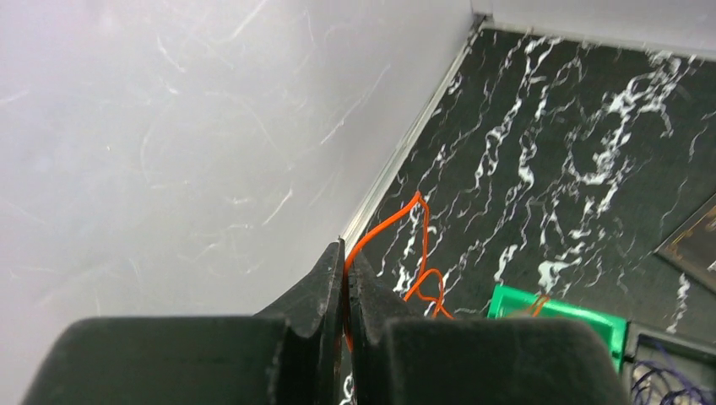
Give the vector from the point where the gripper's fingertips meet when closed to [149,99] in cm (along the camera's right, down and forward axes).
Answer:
(-16.4, -10.6, 14.9)

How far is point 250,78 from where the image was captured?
36.3 cm

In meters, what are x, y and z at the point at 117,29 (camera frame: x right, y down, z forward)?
(-0.170, -0.128, 0.262)

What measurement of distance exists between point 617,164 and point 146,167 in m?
0.54

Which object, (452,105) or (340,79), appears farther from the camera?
(452,105)

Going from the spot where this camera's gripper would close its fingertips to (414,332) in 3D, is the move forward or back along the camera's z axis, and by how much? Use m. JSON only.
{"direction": "back", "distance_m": 0.117}

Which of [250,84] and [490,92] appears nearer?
[250,84]

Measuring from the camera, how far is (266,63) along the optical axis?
1.212ft

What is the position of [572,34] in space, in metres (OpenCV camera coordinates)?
(0.339, -0.264, 0.553)

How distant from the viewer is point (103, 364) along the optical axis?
0.100ft

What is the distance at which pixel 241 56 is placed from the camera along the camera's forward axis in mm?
345

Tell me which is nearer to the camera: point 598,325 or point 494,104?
point 598,325

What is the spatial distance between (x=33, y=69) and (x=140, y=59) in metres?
0.07

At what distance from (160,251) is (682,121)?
24.93 inches

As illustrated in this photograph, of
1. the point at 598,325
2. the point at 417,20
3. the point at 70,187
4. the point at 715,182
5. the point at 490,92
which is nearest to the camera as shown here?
the point at 70,187

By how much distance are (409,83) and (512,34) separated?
19.4cm

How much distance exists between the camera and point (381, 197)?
58.7 centimetres

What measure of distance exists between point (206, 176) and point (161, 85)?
100 millimetres

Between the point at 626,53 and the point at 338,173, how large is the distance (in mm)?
443

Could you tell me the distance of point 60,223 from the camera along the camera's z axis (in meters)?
0.29

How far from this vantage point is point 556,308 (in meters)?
0.37

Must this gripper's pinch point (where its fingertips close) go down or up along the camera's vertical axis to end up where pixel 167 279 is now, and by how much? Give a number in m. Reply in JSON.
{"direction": "down", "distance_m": 0.061}

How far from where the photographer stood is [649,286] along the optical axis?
0.41 metres

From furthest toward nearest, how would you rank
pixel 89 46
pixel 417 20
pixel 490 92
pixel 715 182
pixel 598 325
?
pixel 490 92 > pixel 417 20 > pixel 715 182 > pixel 598 325 > pixel 89 46

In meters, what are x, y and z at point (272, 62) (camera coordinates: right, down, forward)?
(-0.081, -0.148, 0.373)

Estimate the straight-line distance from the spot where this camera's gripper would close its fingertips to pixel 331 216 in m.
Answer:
0.42

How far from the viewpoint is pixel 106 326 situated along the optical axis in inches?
1.29
